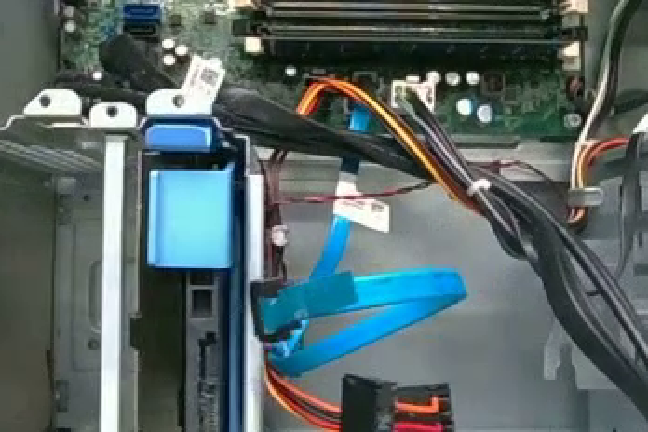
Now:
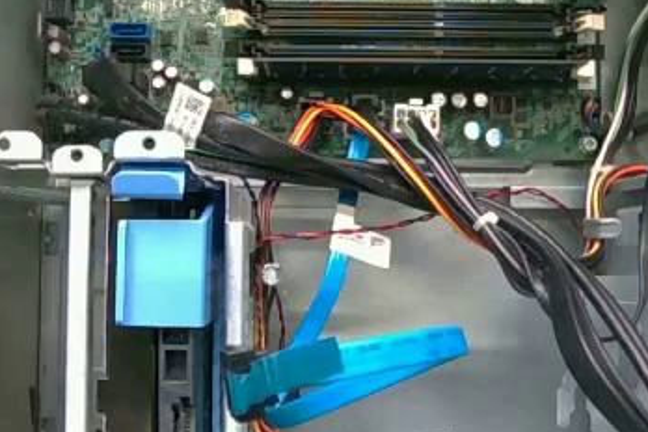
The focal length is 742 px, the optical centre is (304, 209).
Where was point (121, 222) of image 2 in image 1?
[153, 173]
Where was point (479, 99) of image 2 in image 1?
[471, 77]
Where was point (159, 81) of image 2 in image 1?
[169, 58]
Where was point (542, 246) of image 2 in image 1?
[532, 210]
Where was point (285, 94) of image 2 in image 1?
[289, 71]
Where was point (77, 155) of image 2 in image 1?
[112, 111]
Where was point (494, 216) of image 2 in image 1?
[486, 183]
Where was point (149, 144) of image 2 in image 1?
[179, 101]
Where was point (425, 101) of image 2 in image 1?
[421, 78]
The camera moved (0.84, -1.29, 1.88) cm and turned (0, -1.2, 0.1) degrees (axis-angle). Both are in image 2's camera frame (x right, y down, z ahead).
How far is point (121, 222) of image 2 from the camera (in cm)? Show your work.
Same point in image 1: (153, 173)
Lens distortion: small
Corrected for the turn = (153, 173) rotated by (0, 1.2, -0.1) degrees = (169, 173)
Shift in y = 173 - 222 = -49 px
Pixels from centre = 173 - 209 = -36 px
Depth = (focal length * move down - pixels from centre * move ahead) / shift = (742 * (-1.29) - (-36) * 1.88) / (-49) = (-957.18 - (-67.68)) / (-49) = -889.5 / (-49) = 18.2 cm
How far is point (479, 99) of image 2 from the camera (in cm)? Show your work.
Same point in image 1: (471, 77)
Lens distortion: small
Corrected for the turn = (471, 77) rotated by (0, 1.2, -0.1) degrees = (487, 76)
Shift in y = 76 - 99 = -23 px
Pixels from centre = 76 - 209 = -133 px
Depth = (focal length * move down - pixels from centre * move ahead) / shift = (742 * (-1.29) - (-133) * 1.88) / (-23) = (-957.18 - (-250.04)) / (-23) = -707.14 / (-23) = 30.7 cm
